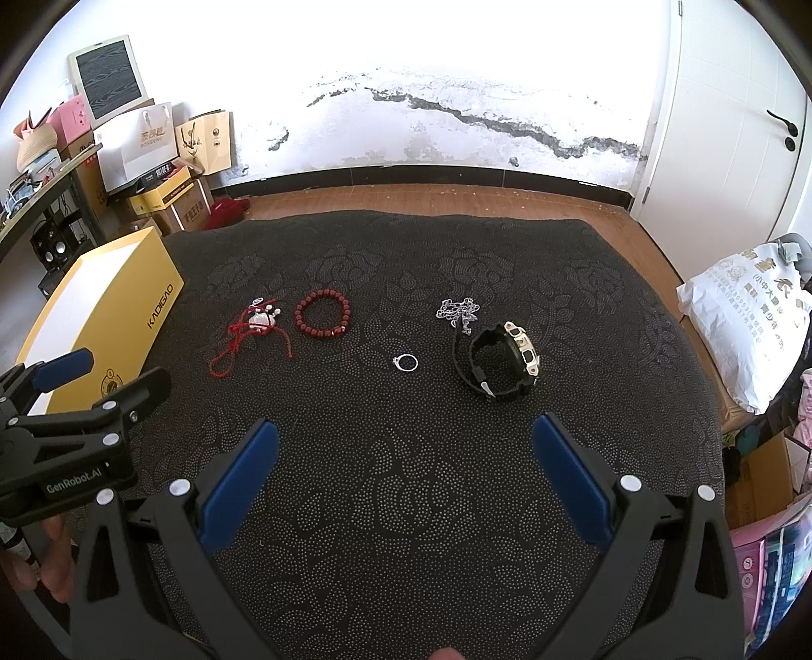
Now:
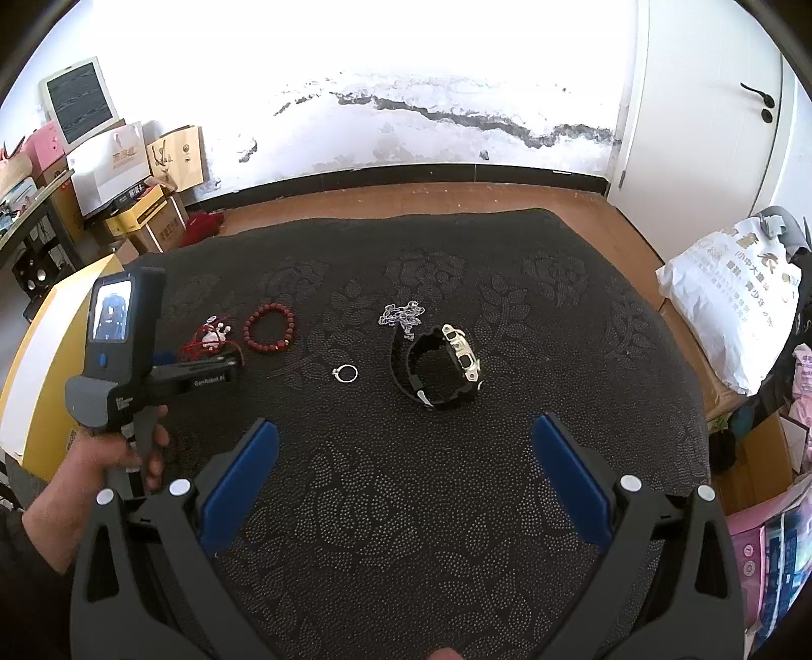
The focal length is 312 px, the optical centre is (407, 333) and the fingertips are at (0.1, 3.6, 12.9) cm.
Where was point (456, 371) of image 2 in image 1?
[513, 366]
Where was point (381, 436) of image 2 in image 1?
[442, 425]
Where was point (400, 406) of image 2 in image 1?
[459, 396]
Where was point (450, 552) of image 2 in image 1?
[505, 537]
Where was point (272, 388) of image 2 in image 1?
[328, 373]
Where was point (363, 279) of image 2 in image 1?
[417, 273]
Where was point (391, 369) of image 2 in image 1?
[453, 360]
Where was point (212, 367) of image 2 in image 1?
[259, 350]
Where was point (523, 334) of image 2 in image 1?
[569, 336]
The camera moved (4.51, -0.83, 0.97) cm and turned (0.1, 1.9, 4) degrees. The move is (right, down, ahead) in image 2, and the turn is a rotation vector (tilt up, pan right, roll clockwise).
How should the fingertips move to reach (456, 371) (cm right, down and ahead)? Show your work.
In image 1: (513, 366)
Lens distortion: small
With the camera's turn undone = (513, 366) rotated by (-0.1, -1.9, -4) degrees = (504, 359)
Disparity in x = 504 - 456 = 48 px
Pixels from centre = 504 - 407 = 97 px
Depth = (focal length * move right - pixels from centre * move ahead) / disparity = (312 * 4.51 - 97 * 0.97) / 48 = (1407.12 - 94.09) / 48 = 1313.03 / 48 = 27.4 cm
Right of the camera = (x - centre x) * depth / focal length = (456 - 407) * 27.4 / 312 = 4.3 cm
Down from the camera = (y - centre y) * depth / focal length = (371 - 333) * 27.4 / 312 = 3.3 cm
From the fingertips = (right, down, depth) - fingertips = (4.3, 3.3, 27.4) - (0.1, 3.6, 12.9) = (4.2, -0.3, 14.5) cm
Between the fingers? no
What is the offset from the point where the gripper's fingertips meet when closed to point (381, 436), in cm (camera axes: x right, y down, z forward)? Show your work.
In image 1: (442, 425)
Lens distortion: small
With the camera's turn undone = (442, 425) rotated by (-0.1, -1.9, -4) degrees = (438, 423)
Disparity in x = 438 - 381 = 57 px
Pixels from centre = 438 - 407 = 31 px
Depth = (focal length * move right - pixels from centre * move ahead) / disparity = (312 * 4.51 - 31 * 0.97) / 57 = (1407.12 - 30.07) / 57 = 1377.05 / 57 = 24.2 cm
Right of the camera ≈ -2.1 cm
Down from the camera ≈ 8.4 cm
From the fingertips = (right, down, depth) - fingertips = (-2.1, 8.4, 24.2) - (0.1, 3.6, 12.9) = (-2.2, 4.8, 11.3) cm
Between the fingers? no
